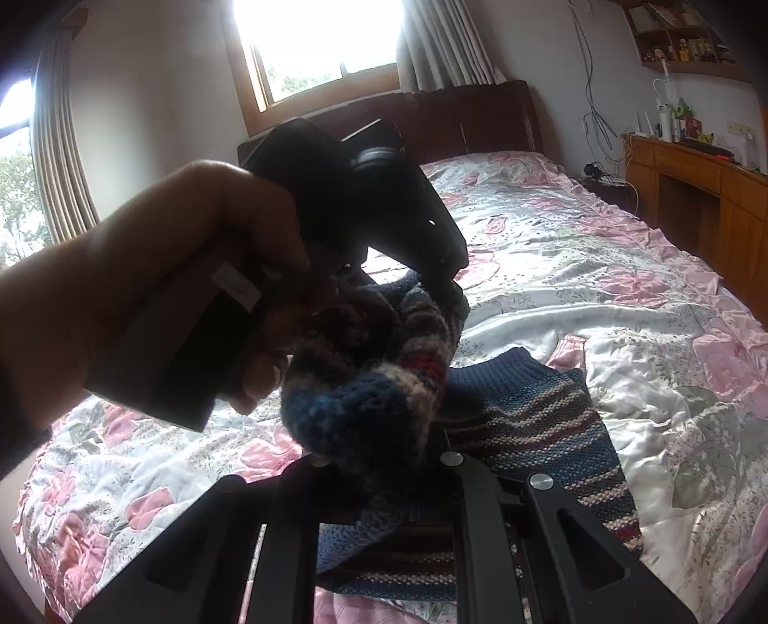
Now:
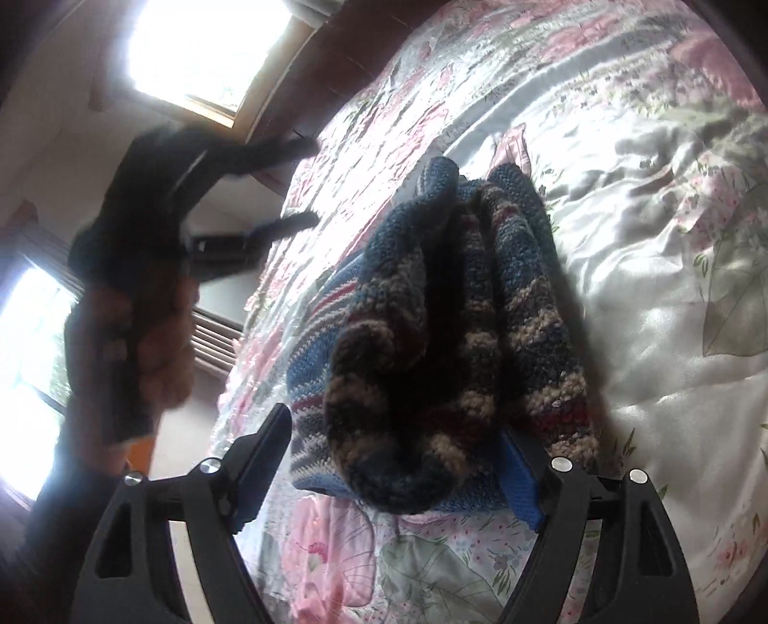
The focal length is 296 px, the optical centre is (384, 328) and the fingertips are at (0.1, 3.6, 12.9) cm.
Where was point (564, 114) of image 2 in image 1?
[620, 354]
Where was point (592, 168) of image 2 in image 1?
[632, 404]
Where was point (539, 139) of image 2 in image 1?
[597, 361]
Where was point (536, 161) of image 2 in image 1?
[592, 376]
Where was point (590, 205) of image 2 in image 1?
[629, 426]
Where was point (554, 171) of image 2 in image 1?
[606, 392]
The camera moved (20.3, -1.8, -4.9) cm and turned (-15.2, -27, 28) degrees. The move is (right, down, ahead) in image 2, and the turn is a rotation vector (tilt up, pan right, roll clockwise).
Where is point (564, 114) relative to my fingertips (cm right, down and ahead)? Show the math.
Same point in image 1: (620, 354)
Lens distortion: too large to triangulate
Depth by eye ≈ 14.5 cm
Right of the camera ≈ 13.5 cm
Down from the camera ≈ -15.9 cm
From the fingertips = (right, down, depth) - fingertips = (13.5, -15.9, 14.5) - (0.1, 3.6, 12.9) = (13.4, -19.5, 1.6) cm
Would the fingertips close on that exact spot? no
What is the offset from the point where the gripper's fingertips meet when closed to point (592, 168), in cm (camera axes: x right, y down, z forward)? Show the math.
Same point in image 1: (632, 404)
Lens distortion: too large to triangulate
Depth by eye ≈ 11.7 cm
Right of the camera ≈ 11.7 cm
Down from the camera ≈ -9.0 cm
From the fingertips = (right, down, depth) - fingertips = (11.7, -9.0, 11.7) - (0.1, 3.6, 12.9) = (11.6, -12.6, -1.2) cm
Would the fingertips close on that exact spot? no
